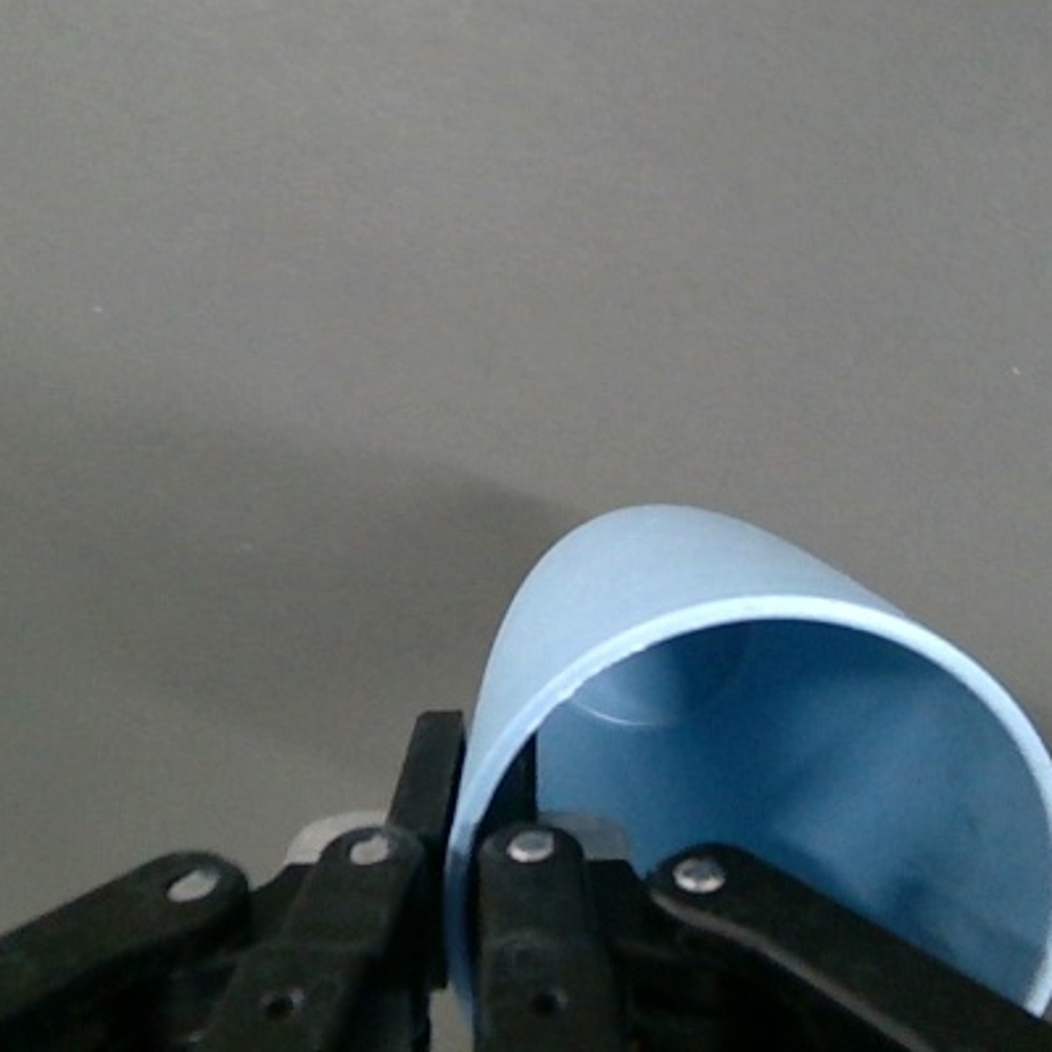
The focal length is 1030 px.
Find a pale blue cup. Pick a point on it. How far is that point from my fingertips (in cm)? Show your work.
Where the fingertips would meet: pixel (479, 817), depth ~ 16.4 cm
Pale blue cup: pixel (713, 684), depth ~ 23.9 cm
Ahead = object depth - fingertip depth = 23.9 - 16.4 = 7.5 cm
Right of the fingertips ~ 5.0 cm
Down from the fingertips ~ -0.3 cm
Straight-line distance = sqrt(ahead**2 + right**2 + down**2) = sqrt(7.5**2 + 5.0**2 + (-0.3)**2) = 9.0 cm
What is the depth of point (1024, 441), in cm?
27.8
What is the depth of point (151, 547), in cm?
31.3
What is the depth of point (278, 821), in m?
0.315
